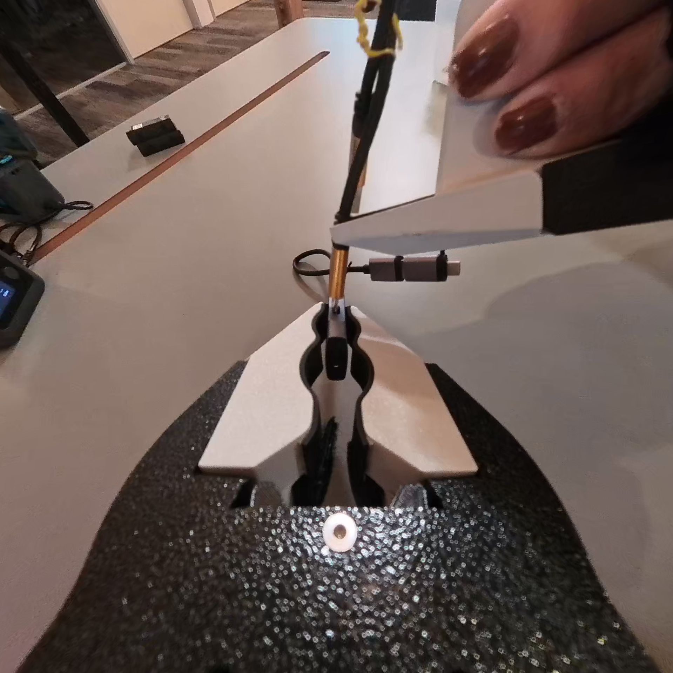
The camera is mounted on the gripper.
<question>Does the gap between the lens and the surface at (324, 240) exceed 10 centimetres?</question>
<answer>yes</answer>
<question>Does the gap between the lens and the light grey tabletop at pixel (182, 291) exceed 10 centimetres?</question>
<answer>yes</answer>
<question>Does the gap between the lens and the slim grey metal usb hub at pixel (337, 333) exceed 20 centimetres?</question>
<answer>no</answer>
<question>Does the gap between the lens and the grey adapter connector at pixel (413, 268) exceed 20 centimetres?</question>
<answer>no</answer>
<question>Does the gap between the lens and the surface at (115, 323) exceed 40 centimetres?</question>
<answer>no</answer>
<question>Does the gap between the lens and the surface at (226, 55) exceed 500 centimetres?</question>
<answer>no</answer>
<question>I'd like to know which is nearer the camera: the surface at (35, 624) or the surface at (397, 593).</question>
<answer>surface at (397, 593)</answer>
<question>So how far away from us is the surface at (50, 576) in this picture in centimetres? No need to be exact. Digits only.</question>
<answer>15</answer>
